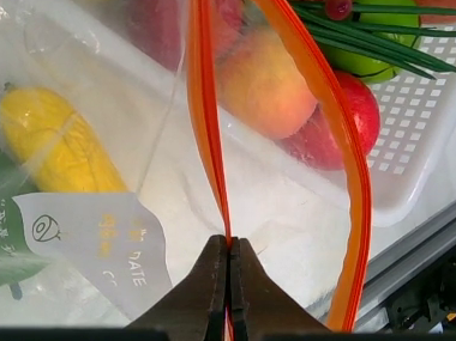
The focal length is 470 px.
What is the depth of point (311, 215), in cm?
44.8
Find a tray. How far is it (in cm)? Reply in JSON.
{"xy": [429, 124], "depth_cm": 37.2}
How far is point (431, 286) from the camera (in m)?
0.535
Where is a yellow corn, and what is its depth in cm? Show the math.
Position in the image: (56, 141)
Edge pixels: (27, 168), (88, 124)
Apparent span = √((88 - 27)² + (168 - 124)²) = 75 px
True span ≈ 4.4 cm
Depth = focal length × true span / apparent span = 470 × 4.4 / 75 = 27.6 cm
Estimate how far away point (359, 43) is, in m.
0.342
